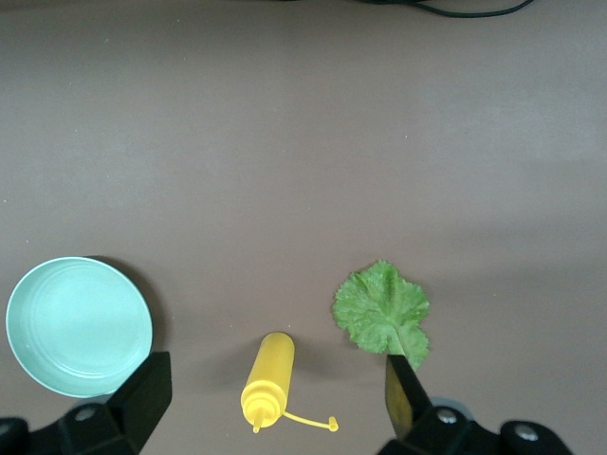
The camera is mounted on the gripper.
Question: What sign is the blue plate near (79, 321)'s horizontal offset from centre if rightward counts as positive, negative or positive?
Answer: negative

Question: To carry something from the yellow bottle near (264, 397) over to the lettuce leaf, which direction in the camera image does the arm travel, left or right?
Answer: right

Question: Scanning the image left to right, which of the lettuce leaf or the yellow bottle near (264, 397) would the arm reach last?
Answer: the lettuce leaf

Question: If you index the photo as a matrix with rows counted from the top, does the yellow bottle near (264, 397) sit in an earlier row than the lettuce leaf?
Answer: no

